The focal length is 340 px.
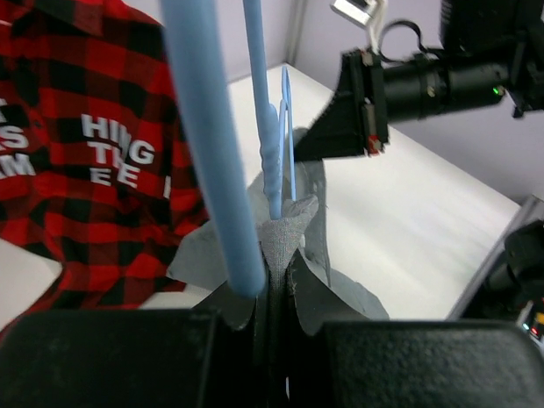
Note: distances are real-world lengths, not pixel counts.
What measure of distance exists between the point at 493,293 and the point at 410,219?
0.605 feet

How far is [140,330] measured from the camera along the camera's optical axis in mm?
34

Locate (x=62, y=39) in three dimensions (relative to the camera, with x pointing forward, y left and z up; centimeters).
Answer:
(35.8, 22.0, 17.3)

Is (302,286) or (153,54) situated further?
(153,54)

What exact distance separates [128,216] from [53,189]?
0.112 metres

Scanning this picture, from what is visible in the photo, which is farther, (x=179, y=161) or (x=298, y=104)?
(x=298, y=104)

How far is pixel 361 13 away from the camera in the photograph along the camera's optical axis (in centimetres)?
30.3

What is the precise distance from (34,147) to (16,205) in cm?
11.7

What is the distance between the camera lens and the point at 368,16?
303mm

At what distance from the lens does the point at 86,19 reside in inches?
11.88

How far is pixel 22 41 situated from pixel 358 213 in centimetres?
54.7

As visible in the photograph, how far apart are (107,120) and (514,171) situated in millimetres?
804

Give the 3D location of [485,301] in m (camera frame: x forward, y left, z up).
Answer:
(0.545, -0.345, -0.157)

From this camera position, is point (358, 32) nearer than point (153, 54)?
No

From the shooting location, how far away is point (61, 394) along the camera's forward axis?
0.099 ft

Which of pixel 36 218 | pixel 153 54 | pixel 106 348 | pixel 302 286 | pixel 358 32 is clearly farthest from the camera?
pixel 358 32

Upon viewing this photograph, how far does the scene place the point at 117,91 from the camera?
40.7 cm

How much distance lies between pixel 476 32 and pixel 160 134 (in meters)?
0.352

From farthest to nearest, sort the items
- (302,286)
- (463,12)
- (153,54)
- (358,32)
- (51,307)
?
(358,32), (51,307), (153,54), (463,12), (302,286)

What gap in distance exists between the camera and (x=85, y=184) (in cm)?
52.4

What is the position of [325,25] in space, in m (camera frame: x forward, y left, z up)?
(0.902, -0.140, 0.473)

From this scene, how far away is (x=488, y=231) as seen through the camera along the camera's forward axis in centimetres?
66.4

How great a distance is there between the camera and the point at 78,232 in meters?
0.502
